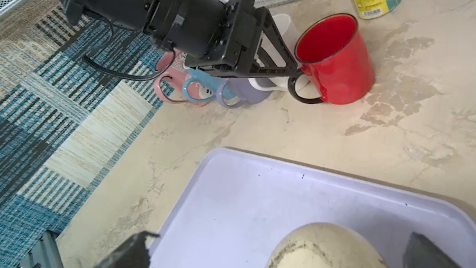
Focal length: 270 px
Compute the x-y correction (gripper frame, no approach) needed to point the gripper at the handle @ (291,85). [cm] right 2.2; down 5.3
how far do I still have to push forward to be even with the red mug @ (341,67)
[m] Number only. 0.243
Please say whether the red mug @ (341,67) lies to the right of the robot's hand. Yes
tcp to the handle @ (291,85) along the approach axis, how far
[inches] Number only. 10.2
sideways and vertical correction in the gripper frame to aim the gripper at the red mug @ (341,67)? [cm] right 8.1; down 2.4
